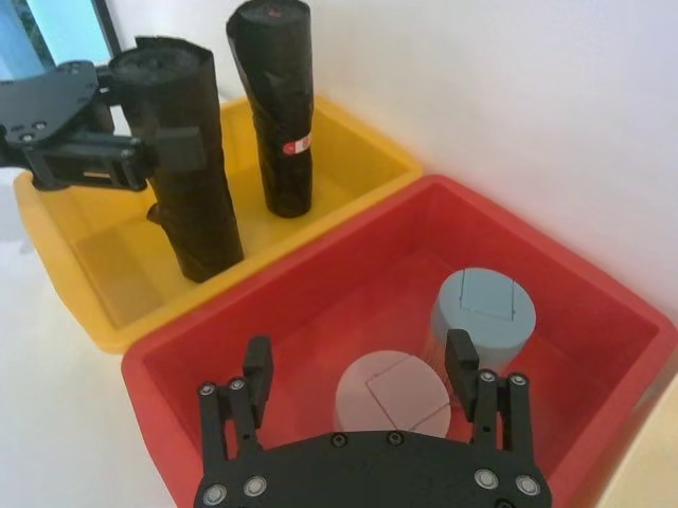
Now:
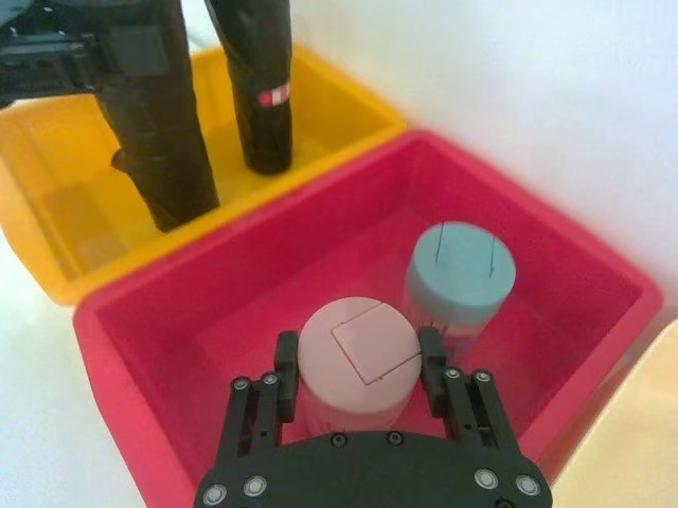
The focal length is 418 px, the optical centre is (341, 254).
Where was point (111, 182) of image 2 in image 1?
[141, 227]
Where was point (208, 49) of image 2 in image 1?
[234, 100]
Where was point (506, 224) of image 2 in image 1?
[523, 264]
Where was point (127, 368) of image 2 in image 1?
[172, 414]
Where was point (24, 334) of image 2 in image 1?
[65, 378]
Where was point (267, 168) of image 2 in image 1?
[289, 213]
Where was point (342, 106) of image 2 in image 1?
[360, 152]
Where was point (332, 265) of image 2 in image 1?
[355, 305]
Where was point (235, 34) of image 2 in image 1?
[263, 93]
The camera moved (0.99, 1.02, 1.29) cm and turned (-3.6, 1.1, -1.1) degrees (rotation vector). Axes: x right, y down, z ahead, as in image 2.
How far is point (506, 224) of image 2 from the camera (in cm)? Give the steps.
In image 1: (523, 264)
Lens distortion: small
Without the rotation = (523, 264) rotated by (3.6, -1.1, 1.1) degrees = (514, 241)
Parallax in y = 241 − 224 = 17 px
Pixels from centre = 241 − 254 = -13 px
Depth = (focal length × move down − pixels from centre × move ahead) ÷ parallax = (418 × 1.02 − (-13) × 1.29) ÷ 17 = (426.36 − (-16.77)) ÷ 17 = 443.13 ÷ 17 = 26.1 cm
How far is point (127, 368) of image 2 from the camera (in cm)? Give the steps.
In image 1: (172, 414)
Lens distortion: small
Without the rotation = (172, 414) rotated by (3.6, -1.1, 1.1) degrees = (164, 382)
Parallax in x = 164 − 127 = 37 px
Pixels from centre = 164 − 341 = -177 px
Depth = (focal length × move right − pixels from centre × move ahead) ÷ parallax = (418 × 0.99 − (-177) × 1.29) ÷ 37 = (413.82 − (-228.33)) ÷ 37 = 642.15 ÷ 37 = 17.4 cm
